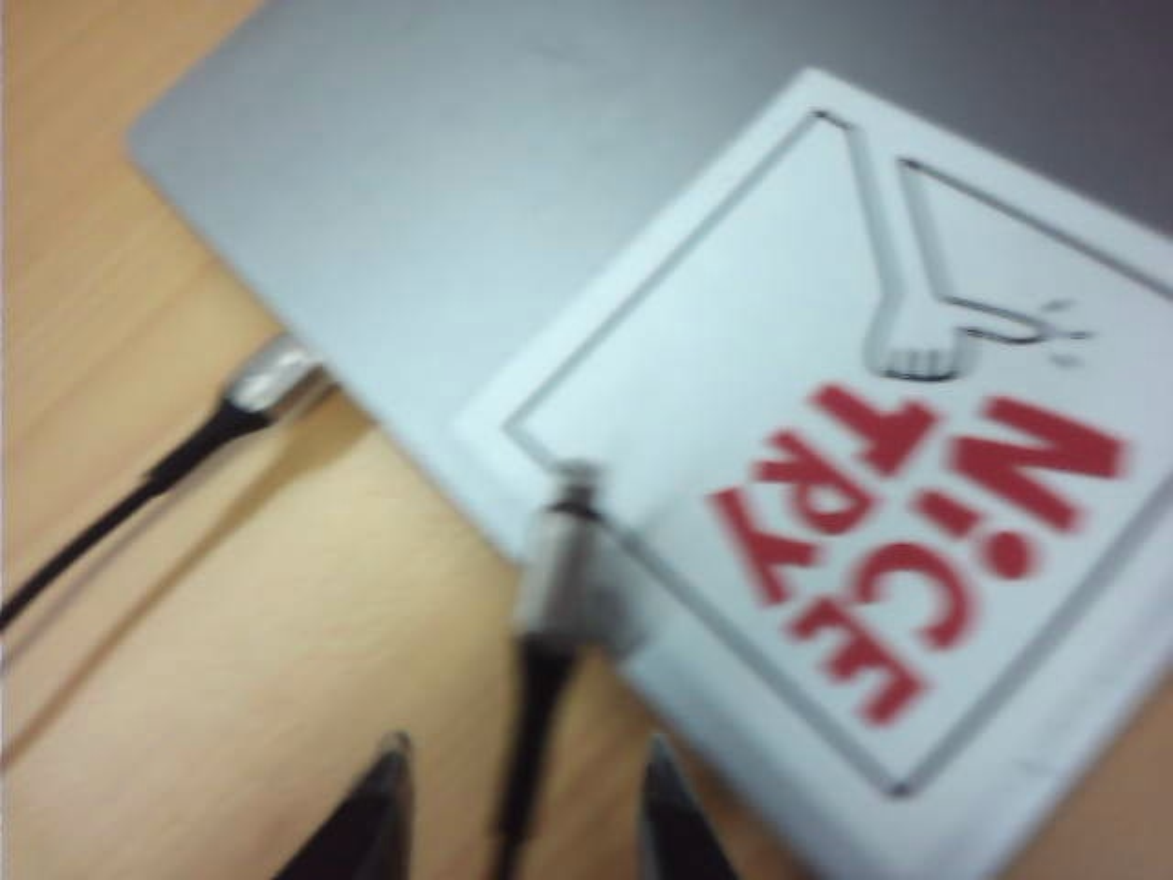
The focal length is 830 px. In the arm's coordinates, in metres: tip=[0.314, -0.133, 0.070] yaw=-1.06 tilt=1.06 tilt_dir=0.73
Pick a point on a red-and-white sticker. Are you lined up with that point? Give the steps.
Red-and-white sticker: at (862, 516)
Going straight down, the gripper lands at: (626, 810)
Offset right in the image ≈ 0.040 m
Offset up in the image ≈ 0.034 m
Image right, in the arm's axes = (cos(yaw), sin(yaw)) = (cos(-1.06), sin(-1.06)) = (0.489, -0.872)
Image up, in the arm's axes = (-sin(yaw), cos(yaw)) = (0.872, 0.489)
Move = offset right × image right + offset up × image up = 0.040 × (0.489, -0.872) + 0.034 × (0.872, 0.489) = (0.049, -0.018) m
Target = tip + move = (0.314, -0.133) + (0.049, -0.018) = (0.363, -0.151) m
Distance to move = √(0.049² + (-0.018)²) = 0.052 m
Lined up (within 0.02 m)? 0.052 ≥ 0.02, so no
